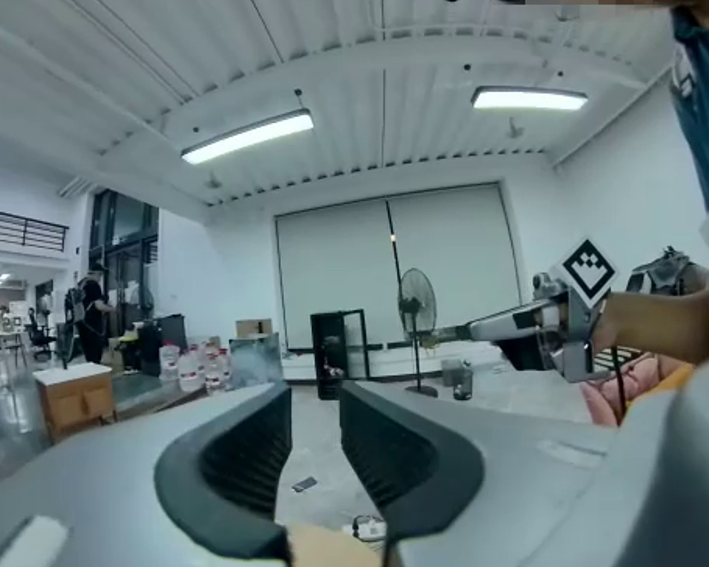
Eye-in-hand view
Question: does point column 387, row 126 sit closer to the lens than point column 446, row 332 does
Yes or no?
Answer: yes

Question: What distance separates point column 125, row 363 from the camera? No need to be exact.
Answer: 272 cm

Question: does point column 342, row 243 sit closer to the lens than point column 282, row 167 does
Yes or no?
Answer: no

Question: Tell me the distance from the viewpoint to point column 500, row 94. No need to be exact.
Answer: 138 cm

Question: Depth reading at point column 334, row 77? No need to be exact.
Answer: 135 cm

Question: Checking: how far is point column 500, row 94 from point column 342, row 243? No need to be exact.
Answer: 269 cm

Question: How far would I have to move to get from point column 387, row 126 to point column 334, row 77 in a straight line? No need to be exact.
Answer: 111 cm

